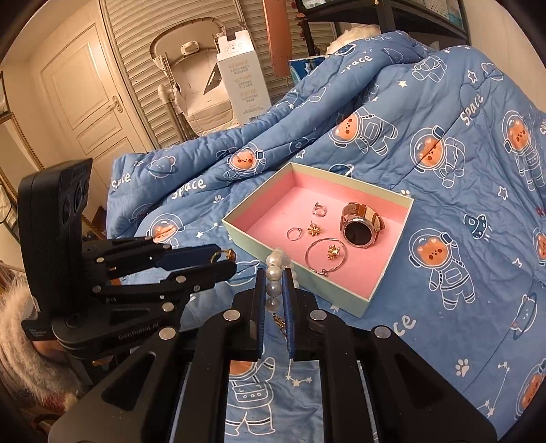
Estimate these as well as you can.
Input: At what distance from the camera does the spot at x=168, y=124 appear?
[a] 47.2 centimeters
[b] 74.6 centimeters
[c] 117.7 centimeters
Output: [c] 117.7 centimeters
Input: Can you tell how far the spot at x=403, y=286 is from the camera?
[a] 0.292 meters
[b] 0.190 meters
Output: [b] 0.190 meters
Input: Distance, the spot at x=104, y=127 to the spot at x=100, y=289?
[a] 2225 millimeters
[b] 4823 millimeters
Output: [a] 2225 millimeters
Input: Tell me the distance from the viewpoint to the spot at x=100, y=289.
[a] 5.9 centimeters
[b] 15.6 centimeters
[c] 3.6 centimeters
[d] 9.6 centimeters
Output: [d] 9.6 centimeters
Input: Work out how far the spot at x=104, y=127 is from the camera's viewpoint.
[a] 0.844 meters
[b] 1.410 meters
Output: [b] 1.410 meters
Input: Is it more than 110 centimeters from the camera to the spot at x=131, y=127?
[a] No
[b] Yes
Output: [b] Yes
